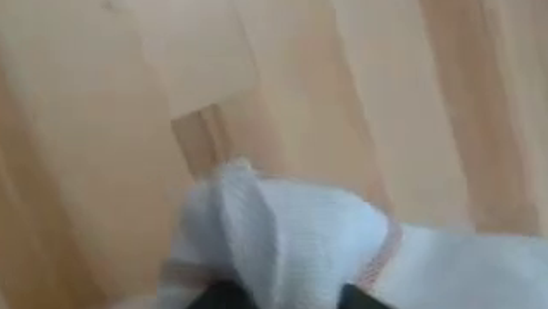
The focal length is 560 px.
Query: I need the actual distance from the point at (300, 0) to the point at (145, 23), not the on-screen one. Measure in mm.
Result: ~70 mm
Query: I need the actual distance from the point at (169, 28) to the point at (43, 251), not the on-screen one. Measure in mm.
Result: ~105 mm
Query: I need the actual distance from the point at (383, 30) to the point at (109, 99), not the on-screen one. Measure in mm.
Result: ~131 mm
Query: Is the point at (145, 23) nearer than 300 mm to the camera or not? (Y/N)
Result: Y
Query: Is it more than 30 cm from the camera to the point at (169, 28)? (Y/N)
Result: N
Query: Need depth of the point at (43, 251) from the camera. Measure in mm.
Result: 220 mm or so.
